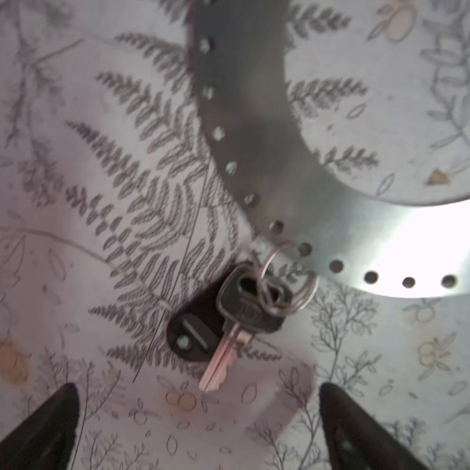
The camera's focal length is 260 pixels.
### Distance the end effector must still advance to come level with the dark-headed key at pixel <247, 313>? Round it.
0.01 metres

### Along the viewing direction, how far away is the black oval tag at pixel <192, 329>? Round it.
0.10 metres

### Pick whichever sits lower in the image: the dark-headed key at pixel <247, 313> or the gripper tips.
The gripper tips

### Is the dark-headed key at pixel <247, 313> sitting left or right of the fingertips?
Right

